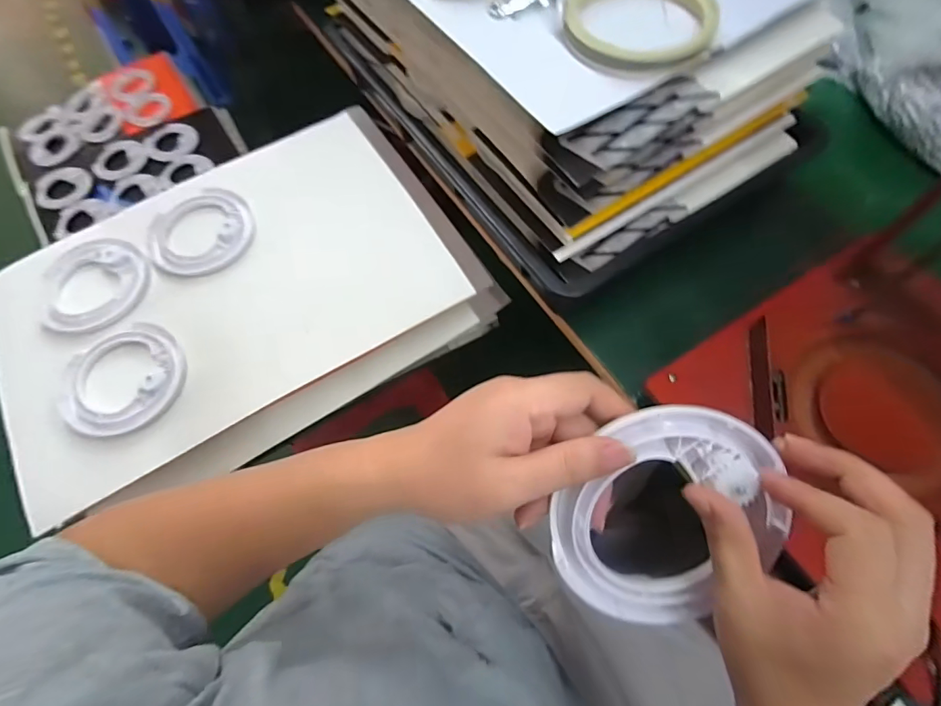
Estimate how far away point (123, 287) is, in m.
0.57
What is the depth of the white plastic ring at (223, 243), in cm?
60.3
